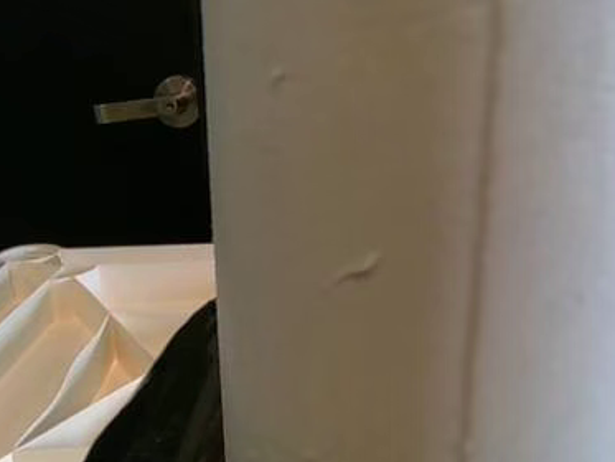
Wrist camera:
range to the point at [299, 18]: 5.5 centimeters
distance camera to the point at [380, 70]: 5.4 centimeters
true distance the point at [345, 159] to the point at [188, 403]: 3.0 centimeters
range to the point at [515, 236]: 5.6 centimeters
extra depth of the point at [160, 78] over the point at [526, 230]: 77.0 centimeters
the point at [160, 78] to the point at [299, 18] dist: 81.0 centimeters
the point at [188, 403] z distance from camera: 6.6 centimeters
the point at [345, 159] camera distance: 5.6 centimeters
